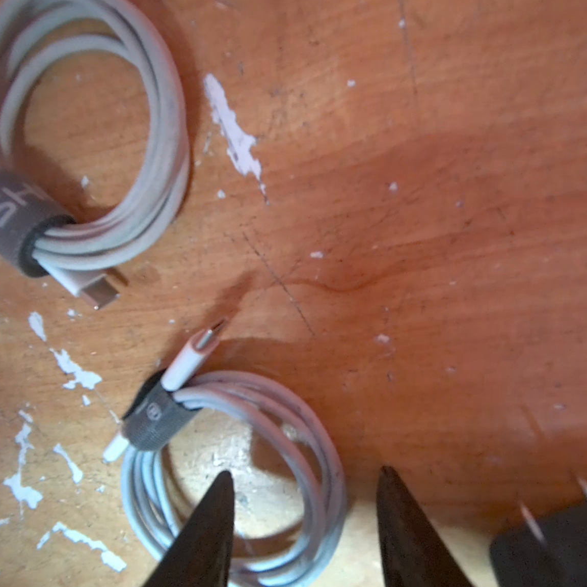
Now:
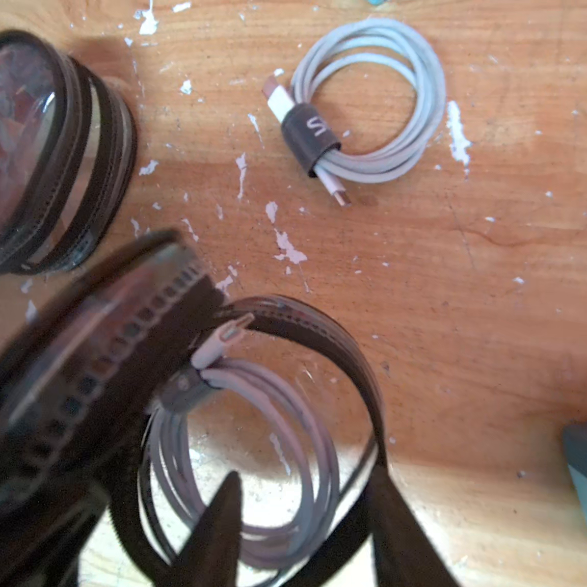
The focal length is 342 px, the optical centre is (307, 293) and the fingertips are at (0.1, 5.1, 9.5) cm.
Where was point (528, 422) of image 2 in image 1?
[445, 534]
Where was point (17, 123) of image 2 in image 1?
out of view
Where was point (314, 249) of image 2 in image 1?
[106, 364]
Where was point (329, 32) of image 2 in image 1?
out of view
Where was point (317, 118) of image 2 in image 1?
out of view
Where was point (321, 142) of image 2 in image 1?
[10, 236]
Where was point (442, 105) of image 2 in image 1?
[176, 96]
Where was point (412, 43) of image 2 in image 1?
[100, 2]
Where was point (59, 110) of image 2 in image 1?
out of view
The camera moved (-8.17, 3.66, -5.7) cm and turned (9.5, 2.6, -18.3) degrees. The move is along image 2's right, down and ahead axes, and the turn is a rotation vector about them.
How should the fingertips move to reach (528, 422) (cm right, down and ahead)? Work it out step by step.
Same point in image 1: (445, 534)
Lens distortion: small
With the camera's turn undone = (445, 534) rotated by (-9.5, -2.6, 18.3) degrees = (344, 662)
Disparity in y = 662 − 422 = 240 px
Pixels from centre = 662 − 293 = 369 px
Depth = (focal length × move down − pixels from centre × move ahead) / disparity = (342 × 3.66 − 369 × (-5.7)) / 240 = (1251.72 − (-2103.3)) / 240 = 3355.02 / 240 = 14.0 cm
Right of the camera ≈ 9.0 cm
Down from the camera ≈ 5.0 cm
Offset = (right, down, depth) − fingertips = (9.0, 5.0, 14.0) − (0.1, 5.1, 9.5) = (8.9, -0.1, 4.5) cm
Between the fingers? no
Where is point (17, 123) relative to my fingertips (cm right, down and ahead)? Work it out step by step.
Same point in image 1: out of view, so can't triangulate
Estimated depth ≈ 16.3 cm
Right of the camera ≈ -13.9 cm
Down from the camera ≈ -7.5 cm
Offset = (right, down, depth) − fingertips = (-13.9, -7.5, 16.3) − (0.1, 5.1, 9.5) = (-14.0, -12.6, 6.8) cm
Between the fingers? no
